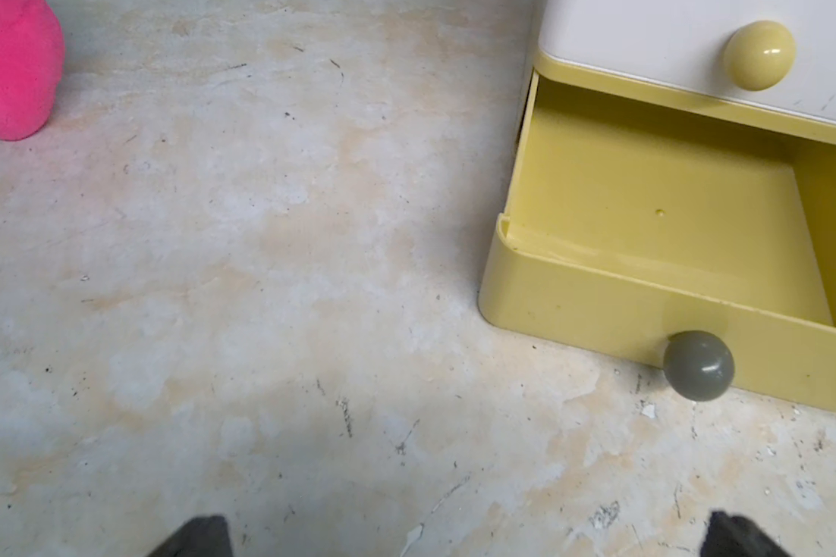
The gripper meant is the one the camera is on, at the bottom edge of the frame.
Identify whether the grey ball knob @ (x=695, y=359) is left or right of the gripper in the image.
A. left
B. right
B. right

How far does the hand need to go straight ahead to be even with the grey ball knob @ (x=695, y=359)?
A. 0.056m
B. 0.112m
B. 0.112m

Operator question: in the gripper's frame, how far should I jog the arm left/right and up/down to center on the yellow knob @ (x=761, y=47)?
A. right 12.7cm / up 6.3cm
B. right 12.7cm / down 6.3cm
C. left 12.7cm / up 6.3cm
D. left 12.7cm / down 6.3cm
A. right 12.7cm / up 6.3cm

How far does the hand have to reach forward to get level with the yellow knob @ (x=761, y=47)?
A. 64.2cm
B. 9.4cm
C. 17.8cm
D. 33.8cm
C. 17.8cm

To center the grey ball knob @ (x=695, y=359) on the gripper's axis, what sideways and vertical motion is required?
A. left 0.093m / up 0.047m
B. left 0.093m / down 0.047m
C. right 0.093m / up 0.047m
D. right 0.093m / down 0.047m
D. right 0.093m / down 0.047m

